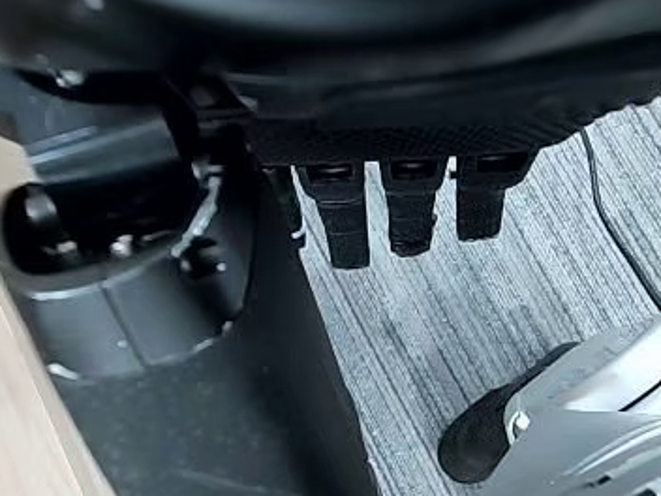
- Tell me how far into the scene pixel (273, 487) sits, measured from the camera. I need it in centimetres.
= 6.9
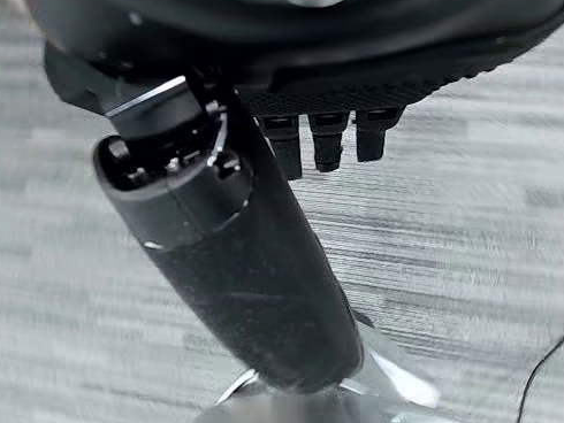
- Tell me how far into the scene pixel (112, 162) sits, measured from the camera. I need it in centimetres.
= 6.6
